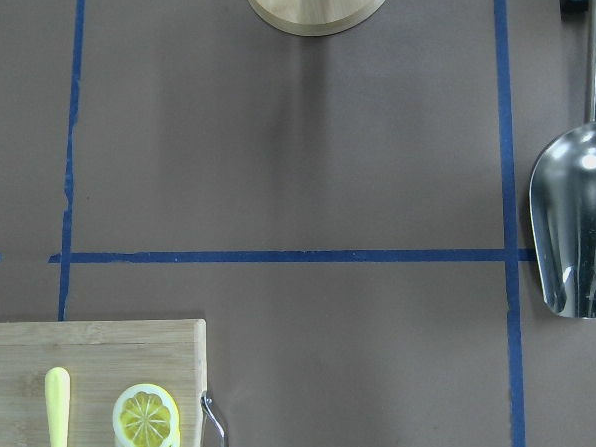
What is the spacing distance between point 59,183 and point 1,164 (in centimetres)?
7.0

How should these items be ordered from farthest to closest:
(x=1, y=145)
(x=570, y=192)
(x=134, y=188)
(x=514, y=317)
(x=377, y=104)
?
(x=1, y=145)
(x=134, y=188)
(x=377, y=104)
(x=514, y=317)
(x=570, y=192)

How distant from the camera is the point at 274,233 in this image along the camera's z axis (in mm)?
413

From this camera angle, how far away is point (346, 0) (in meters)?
0.410

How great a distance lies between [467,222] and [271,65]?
0.738 ft

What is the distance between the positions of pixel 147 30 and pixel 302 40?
0.156m

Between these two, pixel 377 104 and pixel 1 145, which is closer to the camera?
pixel 377 104

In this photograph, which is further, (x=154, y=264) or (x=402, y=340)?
(x=154, y=264)

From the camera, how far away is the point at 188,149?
1.423 ft

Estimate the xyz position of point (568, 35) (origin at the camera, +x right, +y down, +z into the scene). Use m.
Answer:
(0.228, -0.158, 0.388)

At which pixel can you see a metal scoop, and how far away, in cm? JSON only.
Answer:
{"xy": [579, 233], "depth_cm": 35.0}

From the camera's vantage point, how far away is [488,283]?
0.380 meters

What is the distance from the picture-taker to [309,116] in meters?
0.418

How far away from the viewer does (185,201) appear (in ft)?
1.409

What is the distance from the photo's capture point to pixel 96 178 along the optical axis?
1.464ft

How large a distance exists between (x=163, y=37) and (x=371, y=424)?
40.3 cm

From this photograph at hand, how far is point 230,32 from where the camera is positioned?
0.438 m

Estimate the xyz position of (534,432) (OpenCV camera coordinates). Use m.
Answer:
(0.186, 0.164, 0.364)
